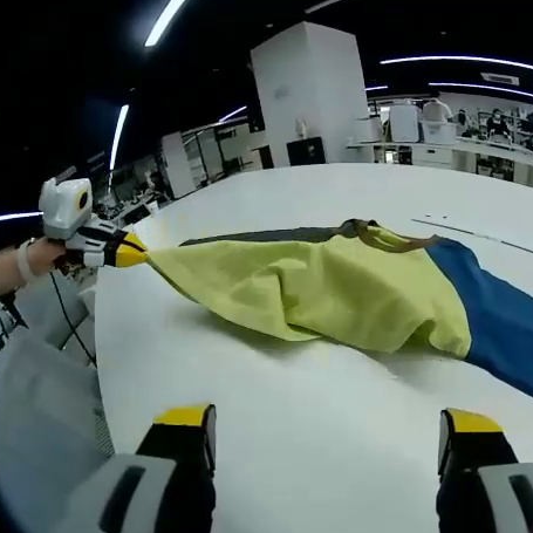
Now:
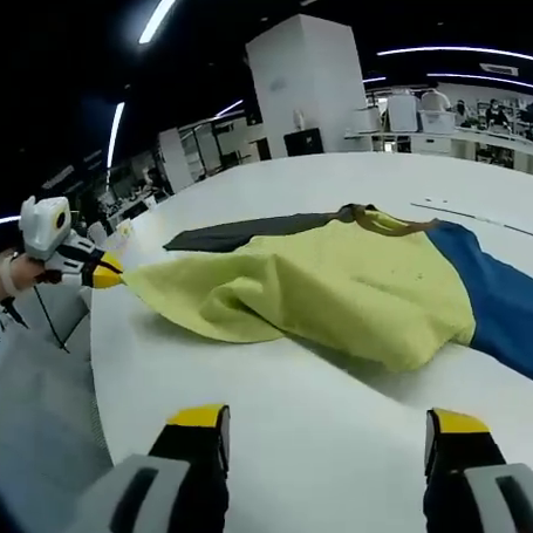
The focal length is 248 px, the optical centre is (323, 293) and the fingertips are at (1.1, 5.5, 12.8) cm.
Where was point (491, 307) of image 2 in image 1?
[487, 323]
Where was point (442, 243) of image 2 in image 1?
[441, 259]
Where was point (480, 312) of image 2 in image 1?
[476, 328]
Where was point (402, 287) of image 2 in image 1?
[402, 300]
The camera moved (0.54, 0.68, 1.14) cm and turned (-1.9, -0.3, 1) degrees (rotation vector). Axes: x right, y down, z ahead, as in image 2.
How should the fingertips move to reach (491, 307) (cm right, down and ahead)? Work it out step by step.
Same point in image 1: (487, 323)
Lens distortion: too large to triangulate
Depth by eye ~ 19.3 cm
Right of the camera ~ 15.7 cm
Down from the camera ~ 1.3 cm
From the fingertips = (right, down, depth) - fingertips = (15.7, 1.3, 19.3) - (1.1, 5.5, 12.8) = (14.6, -4.2, 6.5) cm
Would closing now pinch that exact spot? no
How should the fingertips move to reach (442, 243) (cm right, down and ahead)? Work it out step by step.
Same point in image 1: (441, 259)
Lens distortion: too large to triangulate
Depth by eye ~ 28.0 cm
Right of the camera ~ 14.8 cm
Down from the camera ~ -6.4 cm
From the fingertips = (right, down, depth) - fingertips = (14.8, -6.4, 28.0) - (1.1, 5.5, 12.8) = (13.7, -11.9, 15.2) cm
Would closing now pinch that exact spot? no
